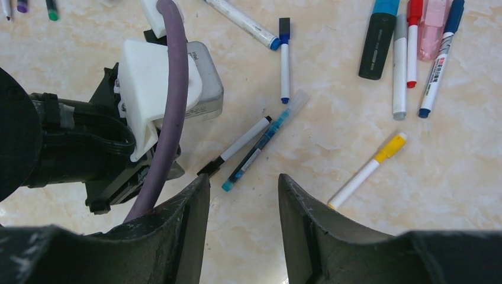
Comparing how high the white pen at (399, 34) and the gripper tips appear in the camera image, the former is higher.
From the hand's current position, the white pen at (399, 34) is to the right.
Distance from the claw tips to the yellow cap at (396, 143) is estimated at 19.3 centimeters.
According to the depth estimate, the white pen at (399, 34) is 28.5 centimeters from the camera.
